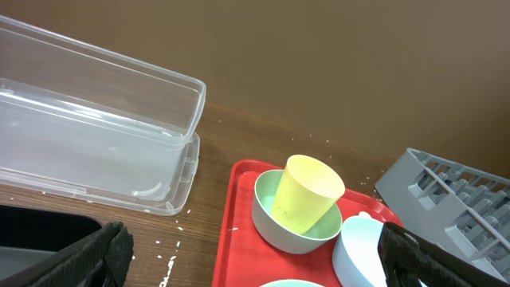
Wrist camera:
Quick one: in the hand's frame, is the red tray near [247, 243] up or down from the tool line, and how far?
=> down 0.166 m
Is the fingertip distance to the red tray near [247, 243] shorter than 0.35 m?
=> yes
